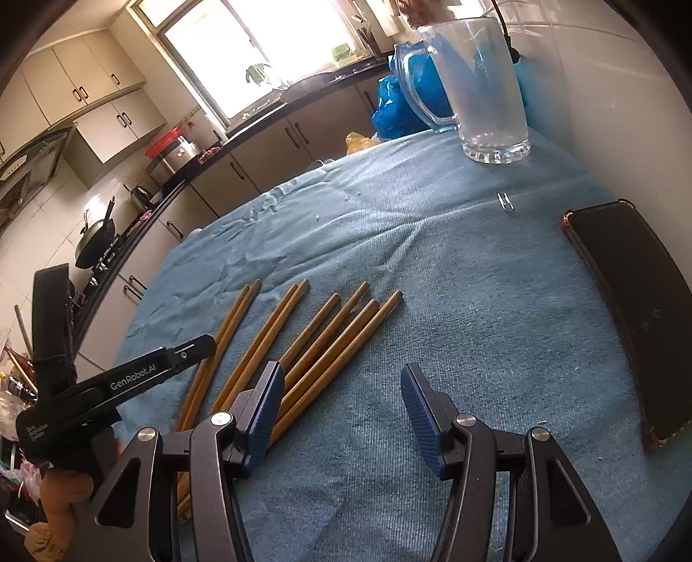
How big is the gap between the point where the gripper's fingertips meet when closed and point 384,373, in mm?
25

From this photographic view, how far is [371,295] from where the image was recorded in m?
0.18

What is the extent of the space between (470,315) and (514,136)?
0.20 m

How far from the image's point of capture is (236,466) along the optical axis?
61 millimetres

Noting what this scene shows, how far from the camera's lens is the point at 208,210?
4.721 feet

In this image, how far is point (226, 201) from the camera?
1428 mm

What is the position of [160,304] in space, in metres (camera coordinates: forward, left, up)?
(0.355, 0.289, -0.010)

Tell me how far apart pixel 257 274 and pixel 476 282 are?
202 millimetres

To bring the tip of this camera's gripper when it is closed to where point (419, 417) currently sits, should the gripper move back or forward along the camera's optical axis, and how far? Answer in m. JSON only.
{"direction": "back", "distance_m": 0.042}

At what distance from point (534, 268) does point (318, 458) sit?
0.17 metres

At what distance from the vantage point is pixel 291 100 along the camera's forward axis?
1.08 metres

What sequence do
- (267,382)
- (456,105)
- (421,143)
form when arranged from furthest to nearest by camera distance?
(421,143), (456,105), (267,382)

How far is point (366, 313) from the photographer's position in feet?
0.54

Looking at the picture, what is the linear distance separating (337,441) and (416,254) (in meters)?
0.13

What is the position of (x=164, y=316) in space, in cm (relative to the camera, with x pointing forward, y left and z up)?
(31.9, 25.2, -2.5)

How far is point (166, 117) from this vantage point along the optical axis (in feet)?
4.42

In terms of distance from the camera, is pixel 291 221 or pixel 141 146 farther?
pixel 141 146

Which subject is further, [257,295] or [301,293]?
[257,295]

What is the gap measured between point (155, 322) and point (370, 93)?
1.21 meters

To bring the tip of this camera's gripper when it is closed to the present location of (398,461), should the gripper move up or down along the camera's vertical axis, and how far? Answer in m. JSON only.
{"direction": "down", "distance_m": 0.041}

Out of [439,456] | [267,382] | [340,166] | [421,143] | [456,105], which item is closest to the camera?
[439,456]

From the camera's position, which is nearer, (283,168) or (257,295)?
(257,295)

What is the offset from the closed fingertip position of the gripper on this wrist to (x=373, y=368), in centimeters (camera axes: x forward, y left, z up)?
(1.5, -1.7, -0.3)

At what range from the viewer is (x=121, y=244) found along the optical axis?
3.364 ft

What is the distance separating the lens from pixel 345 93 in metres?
0.94

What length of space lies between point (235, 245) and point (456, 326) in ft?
0.97

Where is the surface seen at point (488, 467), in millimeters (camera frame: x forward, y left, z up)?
(52, -39, -45)
